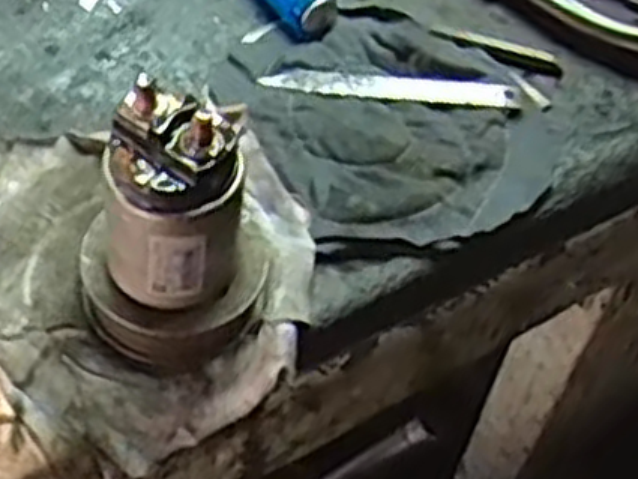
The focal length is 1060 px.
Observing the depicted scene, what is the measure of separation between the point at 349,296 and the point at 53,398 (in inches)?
4.99

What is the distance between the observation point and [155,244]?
1.212ft

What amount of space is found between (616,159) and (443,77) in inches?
3.50

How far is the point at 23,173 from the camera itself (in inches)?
18.27

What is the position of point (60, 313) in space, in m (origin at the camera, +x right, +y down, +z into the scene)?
(-0.103, 0.029, 0.420)

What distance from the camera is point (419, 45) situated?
51.6cm

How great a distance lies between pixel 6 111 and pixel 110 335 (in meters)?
0.141

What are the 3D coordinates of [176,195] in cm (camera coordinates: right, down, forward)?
(-4.8, -1.5, 35.4)

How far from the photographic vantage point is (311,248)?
450 mm

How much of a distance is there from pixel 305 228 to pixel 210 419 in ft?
0.307

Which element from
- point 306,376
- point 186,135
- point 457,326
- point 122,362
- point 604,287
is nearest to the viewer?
point 186,135

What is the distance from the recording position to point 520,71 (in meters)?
0.525

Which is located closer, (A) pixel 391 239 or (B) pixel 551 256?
(A) pixel 391 239

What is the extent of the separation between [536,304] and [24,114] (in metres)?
0.264

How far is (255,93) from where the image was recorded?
509mm

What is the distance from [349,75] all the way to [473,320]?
0.131 m

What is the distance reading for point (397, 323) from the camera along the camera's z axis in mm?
469

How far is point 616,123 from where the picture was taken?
517 mm

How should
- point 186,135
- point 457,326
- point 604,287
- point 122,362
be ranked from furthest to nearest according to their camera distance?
point 604,287 > point 457,326 > point 122,362 > point 186,135

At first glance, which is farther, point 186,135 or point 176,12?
point 176,12

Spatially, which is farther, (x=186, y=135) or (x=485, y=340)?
(x=485, y=340)

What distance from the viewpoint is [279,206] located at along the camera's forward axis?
456mm

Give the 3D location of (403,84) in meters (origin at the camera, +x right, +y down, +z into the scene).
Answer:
(0.040, -0.074, 0.509)
